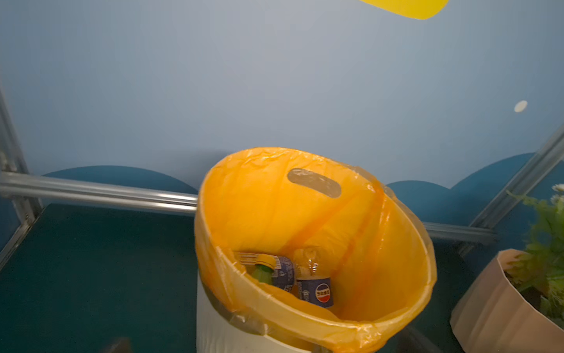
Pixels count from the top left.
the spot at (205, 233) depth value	22.8 cm
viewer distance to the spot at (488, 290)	51.8 cm
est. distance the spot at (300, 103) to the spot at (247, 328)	39.3 cm
